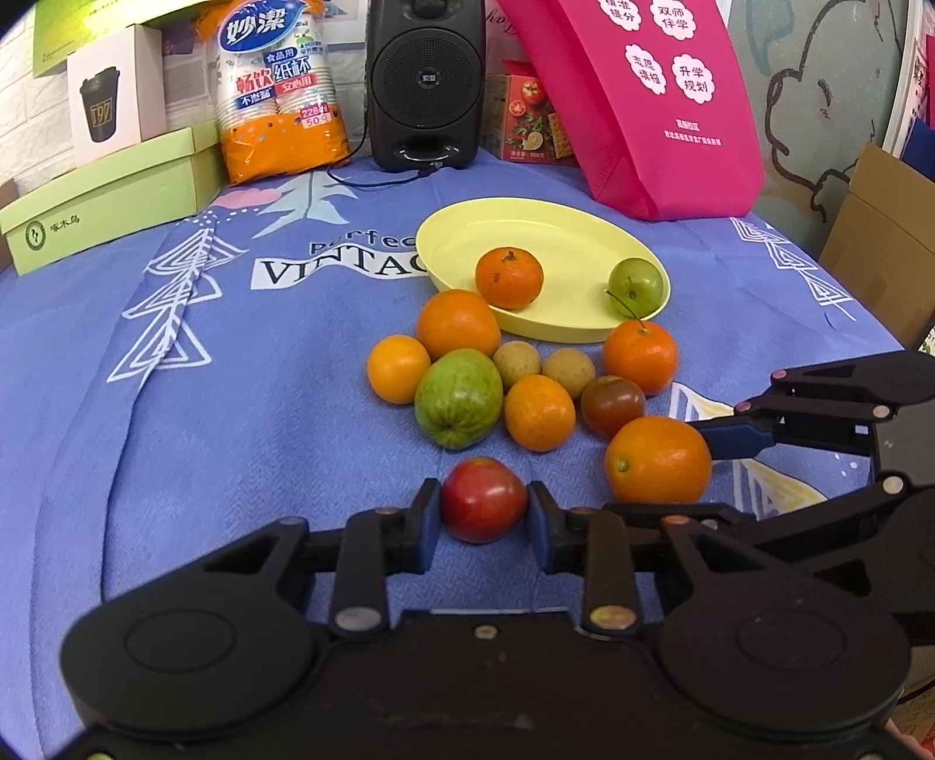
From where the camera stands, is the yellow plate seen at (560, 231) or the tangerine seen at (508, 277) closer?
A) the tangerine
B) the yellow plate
A)
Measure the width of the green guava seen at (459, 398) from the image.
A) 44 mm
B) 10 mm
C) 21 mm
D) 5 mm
A)
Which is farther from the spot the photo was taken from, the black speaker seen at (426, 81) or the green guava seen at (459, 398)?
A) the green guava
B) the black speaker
B)
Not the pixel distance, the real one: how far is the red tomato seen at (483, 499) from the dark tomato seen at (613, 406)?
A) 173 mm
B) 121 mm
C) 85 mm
C)
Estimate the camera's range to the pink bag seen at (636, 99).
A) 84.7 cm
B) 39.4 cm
B)
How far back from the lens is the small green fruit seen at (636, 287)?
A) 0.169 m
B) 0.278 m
B)
